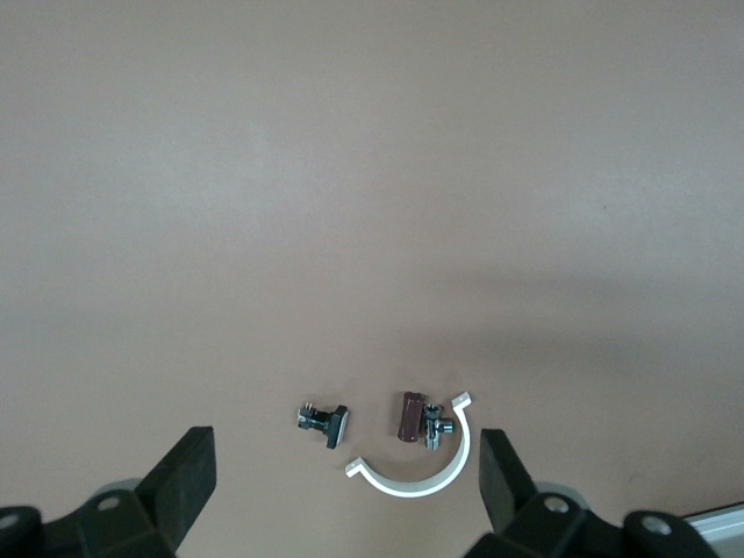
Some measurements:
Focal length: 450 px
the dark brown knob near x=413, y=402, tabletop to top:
1 inch
